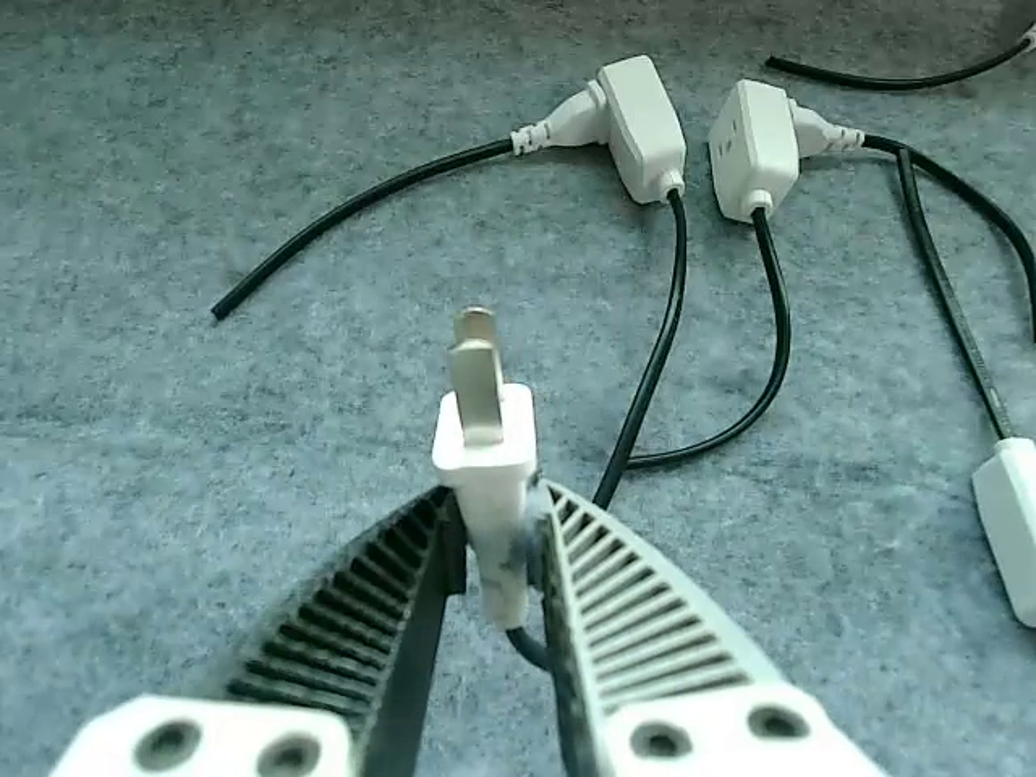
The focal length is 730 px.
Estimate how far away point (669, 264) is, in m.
0.26
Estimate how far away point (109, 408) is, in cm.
21.8
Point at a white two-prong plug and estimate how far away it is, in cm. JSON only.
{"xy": [483, 449], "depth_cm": 11.4}
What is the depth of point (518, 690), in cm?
18.8
